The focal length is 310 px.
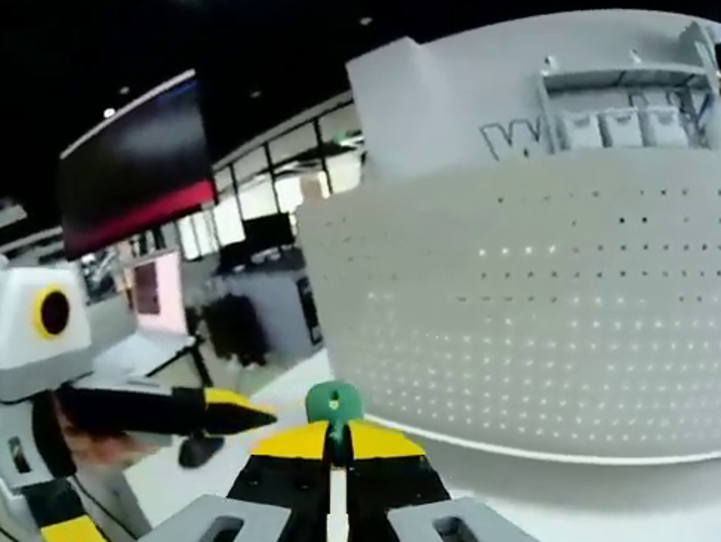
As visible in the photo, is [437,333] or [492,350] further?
[437,333]

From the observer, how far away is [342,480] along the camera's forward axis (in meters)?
0.371

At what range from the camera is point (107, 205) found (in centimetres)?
61.3

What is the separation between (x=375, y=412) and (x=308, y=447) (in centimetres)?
44.5

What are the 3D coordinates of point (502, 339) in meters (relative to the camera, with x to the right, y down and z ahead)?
(0.162, 0.077, 0.325)

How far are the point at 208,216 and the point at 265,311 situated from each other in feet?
10.672

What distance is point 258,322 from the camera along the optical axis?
2.635m

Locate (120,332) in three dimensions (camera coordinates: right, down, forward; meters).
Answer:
(-3.051, 0.785, 3.105)

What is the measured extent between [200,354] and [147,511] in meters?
0.621

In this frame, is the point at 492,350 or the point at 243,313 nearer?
the point at 492,350

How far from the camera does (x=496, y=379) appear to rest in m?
0.342

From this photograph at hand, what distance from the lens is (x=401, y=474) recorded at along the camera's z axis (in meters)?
0.070

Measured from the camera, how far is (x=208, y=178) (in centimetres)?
59.2

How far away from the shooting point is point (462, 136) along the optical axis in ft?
8.270

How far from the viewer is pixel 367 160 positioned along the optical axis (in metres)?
2.827

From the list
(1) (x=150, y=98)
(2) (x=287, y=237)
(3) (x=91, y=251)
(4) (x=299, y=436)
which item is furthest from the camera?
(2) (x=287, y=237)

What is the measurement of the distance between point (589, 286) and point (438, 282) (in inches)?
6.84

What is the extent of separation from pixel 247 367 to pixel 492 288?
2616 millimetres

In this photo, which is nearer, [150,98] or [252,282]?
[150,98]

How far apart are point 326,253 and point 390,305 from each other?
11.9 centimetres

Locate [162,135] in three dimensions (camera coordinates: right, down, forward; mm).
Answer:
(-452, -319, 571)

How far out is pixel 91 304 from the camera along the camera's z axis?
9.779ft

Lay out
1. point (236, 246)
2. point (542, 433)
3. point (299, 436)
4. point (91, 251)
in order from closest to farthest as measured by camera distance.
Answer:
point (299, 436), point (542, 433), point (91, 251), point (236, 246)
